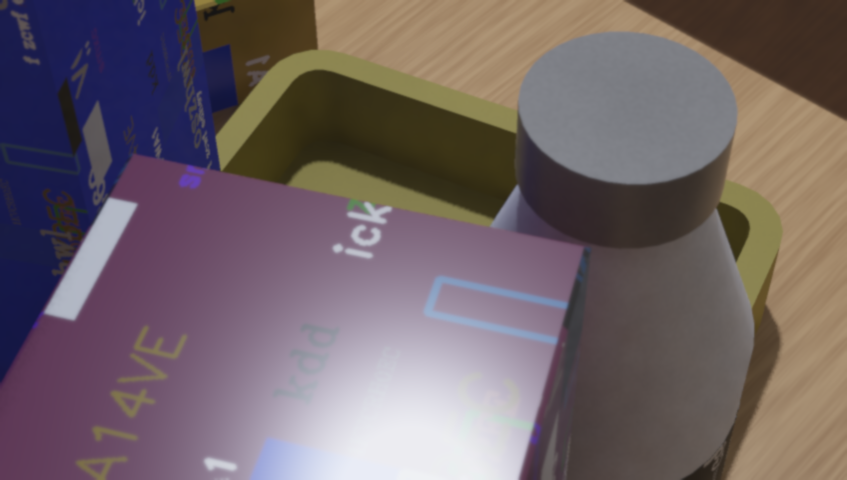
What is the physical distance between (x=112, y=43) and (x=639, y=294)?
0.087m

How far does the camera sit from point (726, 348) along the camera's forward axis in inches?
9.25

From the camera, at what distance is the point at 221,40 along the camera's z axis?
1.363ft

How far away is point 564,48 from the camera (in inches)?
8.71

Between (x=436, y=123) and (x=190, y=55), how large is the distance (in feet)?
0.436

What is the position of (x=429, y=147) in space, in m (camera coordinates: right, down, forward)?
(0.002, -0.024, 0.406)

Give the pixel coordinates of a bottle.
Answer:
(653,240)

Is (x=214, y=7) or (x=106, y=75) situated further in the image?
(x=214, y=7)

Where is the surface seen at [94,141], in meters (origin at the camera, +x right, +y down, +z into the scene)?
(-0.050, -0.015, 0.235)

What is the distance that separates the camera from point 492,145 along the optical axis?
39.4 cm

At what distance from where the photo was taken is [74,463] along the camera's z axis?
6.80 inches

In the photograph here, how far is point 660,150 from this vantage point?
0.208 m

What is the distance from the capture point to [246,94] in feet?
1.421

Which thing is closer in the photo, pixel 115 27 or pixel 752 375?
pixel 115 27

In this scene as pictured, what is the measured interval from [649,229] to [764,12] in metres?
1.717

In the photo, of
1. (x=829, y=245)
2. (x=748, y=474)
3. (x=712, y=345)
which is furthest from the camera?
(x=829, y=245)

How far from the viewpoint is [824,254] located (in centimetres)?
39.8
